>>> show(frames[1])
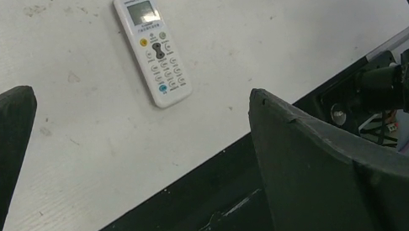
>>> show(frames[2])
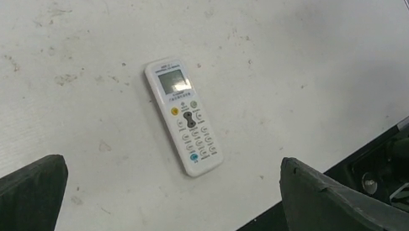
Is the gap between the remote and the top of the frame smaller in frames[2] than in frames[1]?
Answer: no
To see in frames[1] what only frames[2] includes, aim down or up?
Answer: up
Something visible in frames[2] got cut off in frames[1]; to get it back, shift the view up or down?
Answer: up
